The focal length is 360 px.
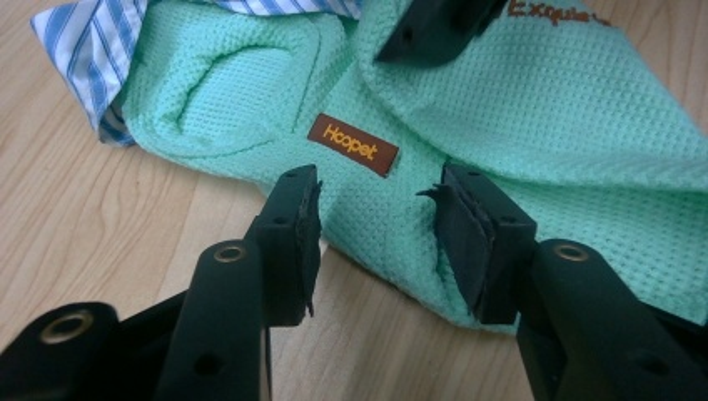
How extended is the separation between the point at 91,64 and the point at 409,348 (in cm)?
14.1

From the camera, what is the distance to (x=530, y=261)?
6.8 centimetres

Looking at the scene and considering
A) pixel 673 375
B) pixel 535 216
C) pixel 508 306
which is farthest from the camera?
pixel 535 216

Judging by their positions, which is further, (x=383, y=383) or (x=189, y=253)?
(x=189, y=253)

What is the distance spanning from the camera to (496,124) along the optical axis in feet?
0.341

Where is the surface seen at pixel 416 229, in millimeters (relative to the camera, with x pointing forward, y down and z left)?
(95, 8, -17)

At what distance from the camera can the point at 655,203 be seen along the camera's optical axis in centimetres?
8.9

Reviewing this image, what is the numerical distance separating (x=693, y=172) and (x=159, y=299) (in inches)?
5.99

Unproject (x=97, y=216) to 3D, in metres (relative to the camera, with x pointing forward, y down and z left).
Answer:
(0.136, 0.006, 0.097)

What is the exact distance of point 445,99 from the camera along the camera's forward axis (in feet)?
0.351

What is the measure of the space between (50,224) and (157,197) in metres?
0.046

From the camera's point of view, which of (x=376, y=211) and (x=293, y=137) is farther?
(x=293, y=137)

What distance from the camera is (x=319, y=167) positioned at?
0.351 ft

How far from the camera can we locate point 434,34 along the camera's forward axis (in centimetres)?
8.3

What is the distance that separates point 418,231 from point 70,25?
0.455ft

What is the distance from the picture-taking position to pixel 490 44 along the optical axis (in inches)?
4.35

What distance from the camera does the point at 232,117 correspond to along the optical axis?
0.136 m
